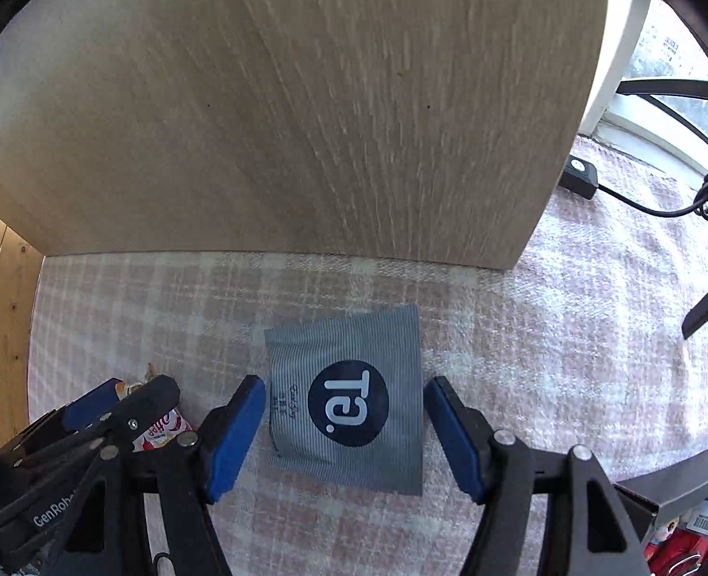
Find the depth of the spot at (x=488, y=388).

From the look of it, the spot at (x=488, y=388) is 0.110m from the camera.

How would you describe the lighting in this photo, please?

Bright, with daylight from the upper right.

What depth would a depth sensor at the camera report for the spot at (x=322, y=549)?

The camera sees the spot at (x=322, y=549) at a depth of 0.104m.

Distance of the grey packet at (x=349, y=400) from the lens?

The grey packet at (x=349, y=400) is at a depth of 0.121m.

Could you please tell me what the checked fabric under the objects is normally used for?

A cloth like this is normally used to cover and protect a table.

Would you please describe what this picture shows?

A black robotic gripper with blue fingertips is positioned around a grey packet on a checked cloth, with a large wooden panel behind it.

